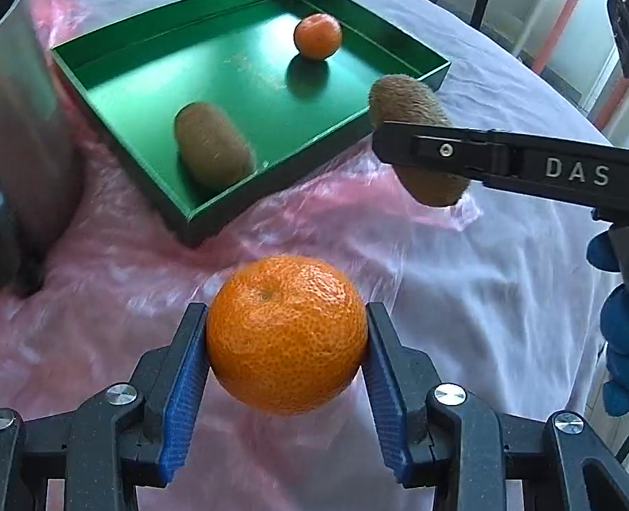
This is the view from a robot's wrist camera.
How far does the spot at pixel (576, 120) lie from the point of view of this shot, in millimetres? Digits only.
419
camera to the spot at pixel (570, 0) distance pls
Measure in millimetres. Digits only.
1120
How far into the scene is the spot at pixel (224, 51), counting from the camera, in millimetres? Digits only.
344
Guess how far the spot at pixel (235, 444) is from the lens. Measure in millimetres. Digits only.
185
